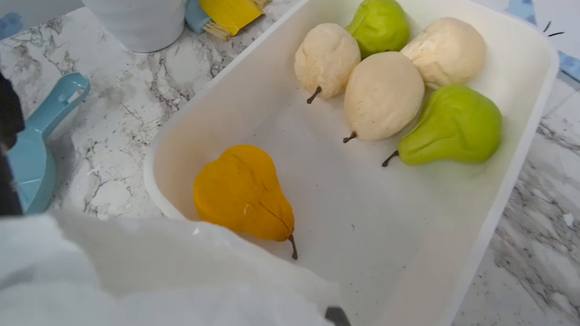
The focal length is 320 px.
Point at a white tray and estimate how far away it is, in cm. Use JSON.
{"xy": [396, 228], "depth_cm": 28.5}
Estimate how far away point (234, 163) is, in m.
0.25
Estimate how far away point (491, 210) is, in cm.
21.8
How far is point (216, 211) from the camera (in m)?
0.24
